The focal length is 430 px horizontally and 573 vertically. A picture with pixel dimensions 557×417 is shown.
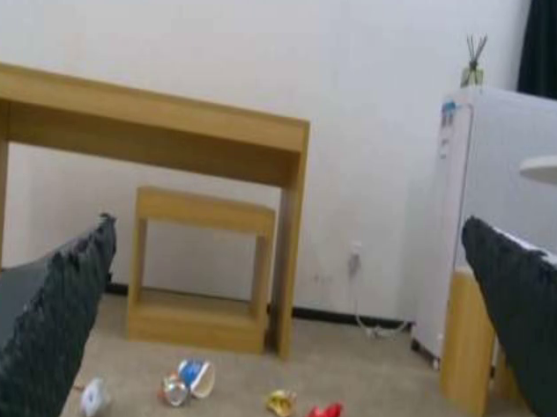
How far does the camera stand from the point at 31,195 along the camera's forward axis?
6.966ft

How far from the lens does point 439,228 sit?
206.2 centimetres

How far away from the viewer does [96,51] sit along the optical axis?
2170 millimetres

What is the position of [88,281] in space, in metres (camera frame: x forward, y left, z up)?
(0.098, 0.045, -0.013)

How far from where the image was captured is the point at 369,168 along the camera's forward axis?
2449 millimetres

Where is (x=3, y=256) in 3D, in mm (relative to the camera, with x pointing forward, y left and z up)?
(2100, 1416, -185)

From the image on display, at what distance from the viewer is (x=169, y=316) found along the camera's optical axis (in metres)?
1.702

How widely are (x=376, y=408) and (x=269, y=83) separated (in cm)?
139.9

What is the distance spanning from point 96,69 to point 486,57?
7.186 ft

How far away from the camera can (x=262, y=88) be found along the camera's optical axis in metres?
2.329

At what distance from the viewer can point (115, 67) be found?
218.8cm

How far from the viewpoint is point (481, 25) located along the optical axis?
255.9 centimetres

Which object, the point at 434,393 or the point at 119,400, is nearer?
the point at 119,400

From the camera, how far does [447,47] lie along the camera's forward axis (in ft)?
8.277

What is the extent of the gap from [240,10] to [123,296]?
1.297m

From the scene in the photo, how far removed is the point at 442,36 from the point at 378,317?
126.3 cm

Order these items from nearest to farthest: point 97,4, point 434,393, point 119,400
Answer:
1. point 119,400
2. point 434,393
3. point 97,4

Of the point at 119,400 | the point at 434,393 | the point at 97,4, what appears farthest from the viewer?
the point at 97,4

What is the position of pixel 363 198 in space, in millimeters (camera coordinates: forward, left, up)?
(2444, -474, 40)

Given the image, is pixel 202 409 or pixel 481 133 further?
pixel 481 133

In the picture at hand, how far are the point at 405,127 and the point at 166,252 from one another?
56.81 inches

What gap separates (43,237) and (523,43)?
2.818 meters

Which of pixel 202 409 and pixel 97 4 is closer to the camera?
pixel 202 409
